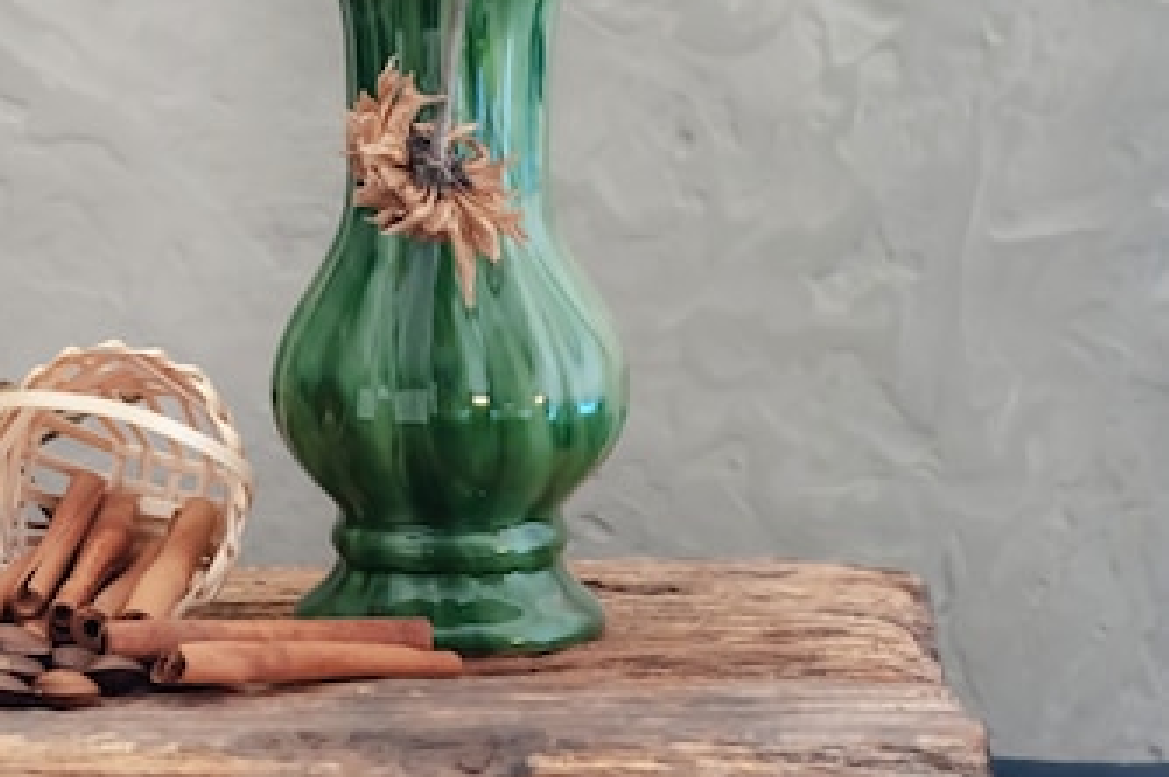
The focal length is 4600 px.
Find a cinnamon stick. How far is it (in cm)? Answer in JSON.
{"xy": [257, 631], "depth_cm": 142.5}
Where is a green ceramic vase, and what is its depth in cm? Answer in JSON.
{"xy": [442, 362], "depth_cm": 143.6}
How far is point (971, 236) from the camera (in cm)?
168.4
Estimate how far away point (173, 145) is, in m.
1.702
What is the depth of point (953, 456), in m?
1.692
